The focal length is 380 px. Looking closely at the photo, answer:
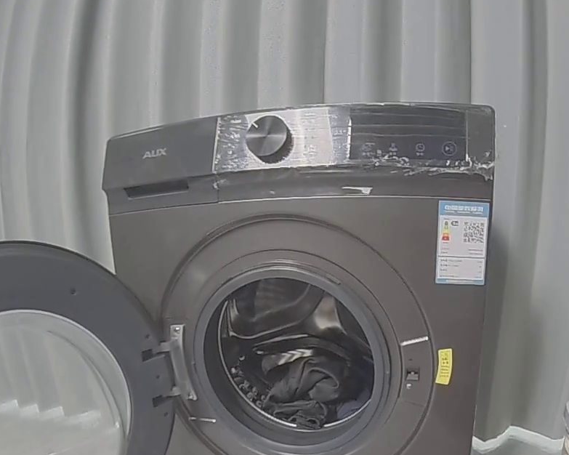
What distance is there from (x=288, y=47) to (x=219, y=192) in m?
0.67

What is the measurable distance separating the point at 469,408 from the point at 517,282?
602 mm

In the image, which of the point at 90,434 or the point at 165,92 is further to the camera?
the point at 165,92

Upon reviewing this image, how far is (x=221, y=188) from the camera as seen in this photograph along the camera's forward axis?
577 mm

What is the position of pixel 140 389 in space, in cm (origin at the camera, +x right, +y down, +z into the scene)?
(-23.6, 23.4, 56.1)

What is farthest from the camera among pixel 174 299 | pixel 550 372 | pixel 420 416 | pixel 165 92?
pixel 165 92

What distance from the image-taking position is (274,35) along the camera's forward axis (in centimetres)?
111.5

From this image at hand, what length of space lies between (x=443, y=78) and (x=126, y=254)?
841 millimetres

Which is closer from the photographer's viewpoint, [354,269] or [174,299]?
[354,269]

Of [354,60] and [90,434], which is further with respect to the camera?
[354,60]

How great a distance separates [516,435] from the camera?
92.5 cm

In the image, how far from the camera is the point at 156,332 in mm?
597

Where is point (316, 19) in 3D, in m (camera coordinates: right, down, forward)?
(0.062, -0.609, 1.107)

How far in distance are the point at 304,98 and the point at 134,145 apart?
0.58 metres

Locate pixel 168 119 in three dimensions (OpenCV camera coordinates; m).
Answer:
(-0.356, -0.335, 1.218)

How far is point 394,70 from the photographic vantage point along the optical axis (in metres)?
1.04

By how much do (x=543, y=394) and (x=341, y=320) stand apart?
0.73 meters

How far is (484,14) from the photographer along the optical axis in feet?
3.17

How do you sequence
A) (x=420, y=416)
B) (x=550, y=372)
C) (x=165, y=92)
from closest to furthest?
(x=420, y=416) < (x=550, y=372) < (x=165, y=92)

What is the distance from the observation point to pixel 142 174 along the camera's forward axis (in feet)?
2.02

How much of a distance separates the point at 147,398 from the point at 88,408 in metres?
0.10

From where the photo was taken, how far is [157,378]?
0.58 metres

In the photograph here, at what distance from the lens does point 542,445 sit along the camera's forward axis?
0.85 metres
